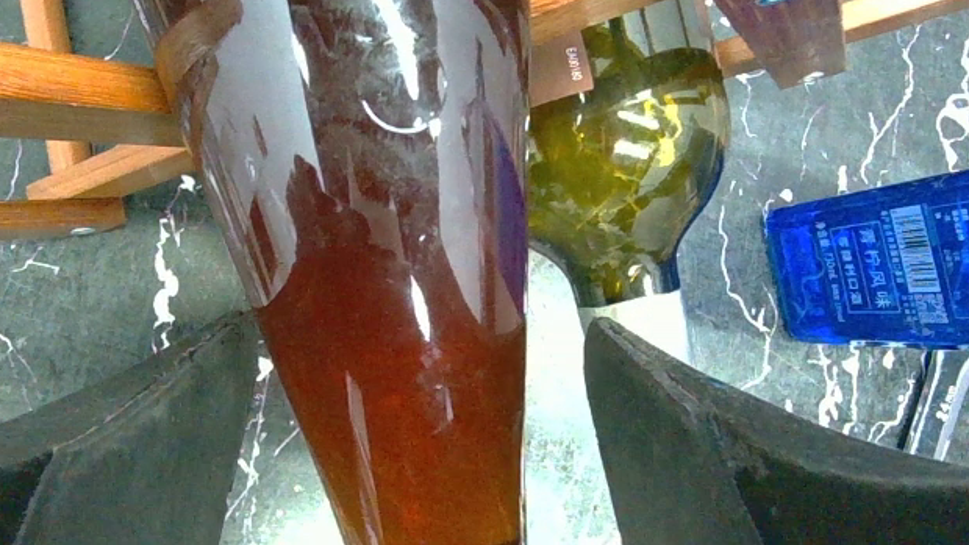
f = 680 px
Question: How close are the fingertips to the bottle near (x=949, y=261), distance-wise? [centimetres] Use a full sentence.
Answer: From the fingertips, the distance to the bottle near (x=949, y=261) comes to 18.7 cm.

